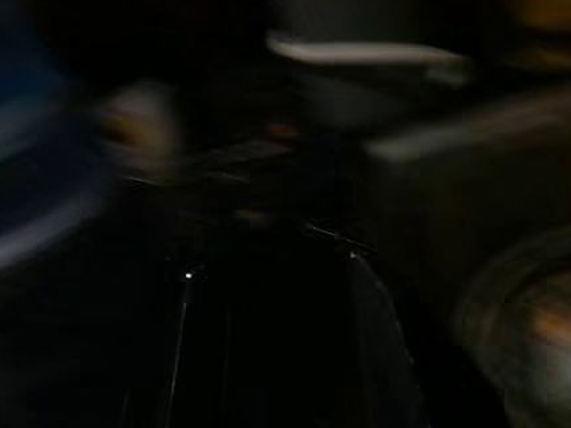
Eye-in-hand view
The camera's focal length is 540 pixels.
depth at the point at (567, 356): 0.363 meters.
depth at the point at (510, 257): 0.412 meters.
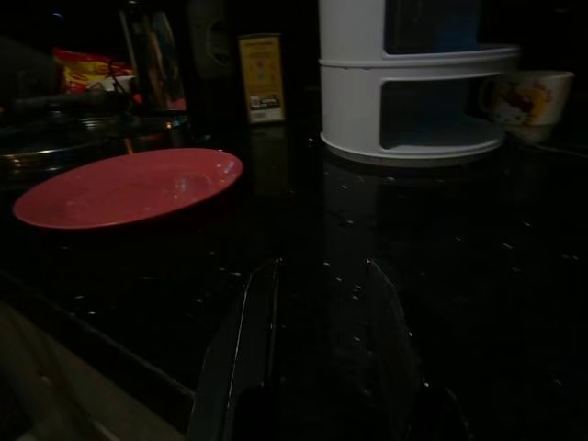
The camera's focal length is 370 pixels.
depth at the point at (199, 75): 0.579 meters.
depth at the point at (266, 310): 0.082 meters.
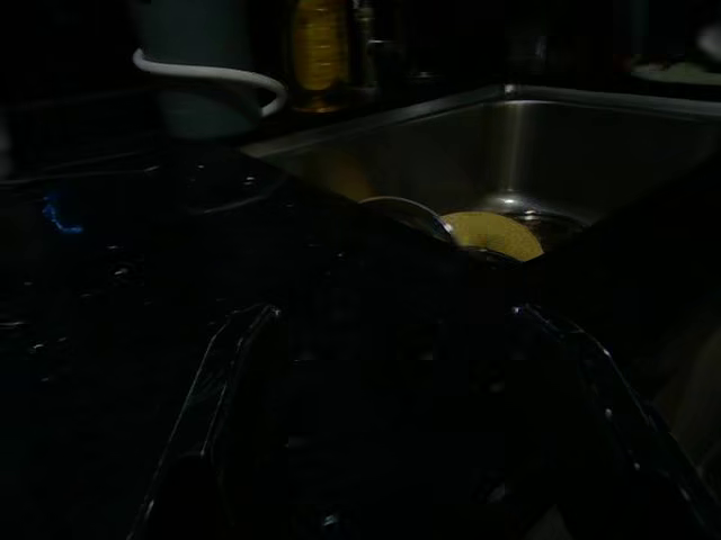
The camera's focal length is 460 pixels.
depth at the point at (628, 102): 0.617 meters.
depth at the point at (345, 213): 0.296 meters.
